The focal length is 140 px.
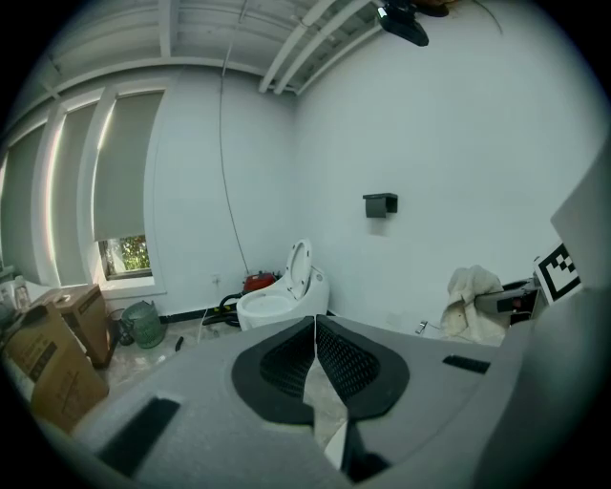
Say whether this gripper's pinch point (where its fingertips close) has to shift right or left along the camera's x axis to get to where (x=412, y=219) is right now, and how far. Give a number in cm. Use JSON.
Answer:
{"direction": "right", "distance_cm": 53.4}

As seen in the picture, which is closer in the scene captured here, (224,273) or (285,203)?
(224,273)

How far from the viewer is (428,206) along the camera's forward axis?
58.8 cm

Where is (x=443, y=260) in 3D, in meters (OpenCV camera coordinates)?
(0.649, 0.073, 0.552)

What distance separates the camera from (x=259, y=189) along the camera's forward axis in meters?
1.366

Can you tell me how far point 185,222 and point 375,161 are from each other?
62.42 inches

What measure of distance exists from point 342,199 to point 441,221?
672 millimetres

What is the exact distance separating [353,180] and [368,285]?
73.3cm

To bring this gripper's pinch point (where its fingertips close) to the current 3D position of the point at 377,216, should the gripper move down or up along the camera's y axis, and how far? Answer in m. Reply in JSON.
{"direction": "up", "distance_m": 0.213}

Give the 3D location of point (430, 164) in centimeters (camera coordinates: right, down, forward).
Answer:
(59.4, -40.0, 53.6)

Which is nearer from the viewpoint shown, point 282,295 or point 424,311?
point 424,311

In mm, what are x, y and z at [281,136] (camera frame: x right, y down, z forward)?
(-325, -1226, 1373)

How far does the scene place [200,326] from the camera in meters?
1.063

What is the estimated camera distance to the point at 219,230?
1235 millimetres

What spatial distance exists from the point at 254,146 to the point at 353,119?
0.991 m

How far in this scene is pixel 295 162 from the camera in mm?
1510

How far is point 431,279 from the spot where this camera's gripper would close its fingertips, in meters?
0.803

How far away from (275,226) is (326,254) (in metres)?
0.636

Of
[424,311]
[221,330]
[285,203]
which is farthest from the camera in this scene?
[285,203]

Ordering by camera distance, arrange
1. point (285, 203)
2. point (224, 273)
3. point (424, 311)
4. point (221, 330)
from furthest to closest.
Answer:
point (285, 203) > point (224, 273) > point (221, 330) > point (424, 311)

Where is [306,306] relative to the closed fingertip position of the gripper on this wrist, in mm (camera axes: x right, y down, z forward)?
(-29, 335, 765)

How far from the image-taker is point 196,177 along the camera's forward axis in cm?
103.9

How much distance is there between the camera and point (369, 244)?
0.902 m

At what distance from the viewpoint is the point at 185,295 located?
110.9 cm

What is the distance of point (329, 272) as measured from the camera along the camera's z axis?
4.128 ft

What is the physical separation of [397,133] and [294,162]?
116.5 centimetres

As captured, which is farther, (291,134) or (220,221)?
(291,134)
